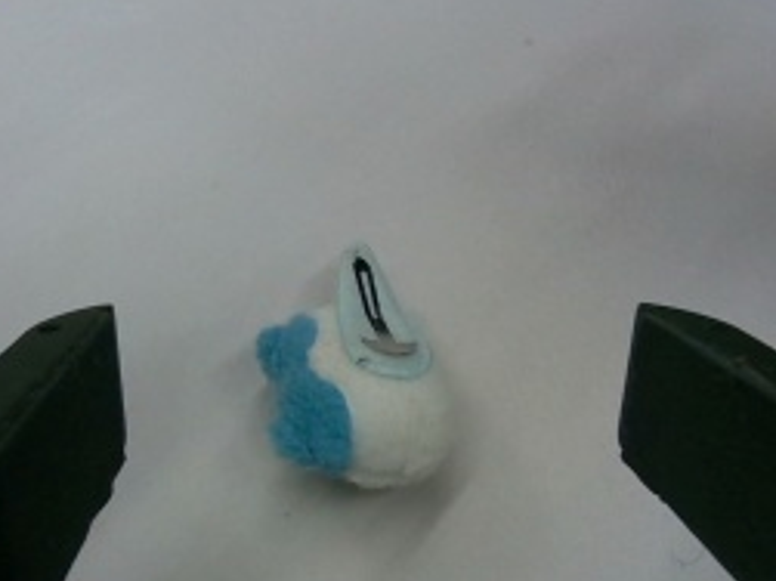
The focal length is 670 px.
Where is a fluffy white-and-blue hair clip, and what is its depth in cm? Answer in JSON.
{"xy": [360, 421], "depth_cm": 18.8}
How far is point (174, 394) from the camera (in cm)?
22.9
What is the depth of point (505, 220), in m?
0.288
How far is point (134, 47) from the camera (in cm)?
37.0
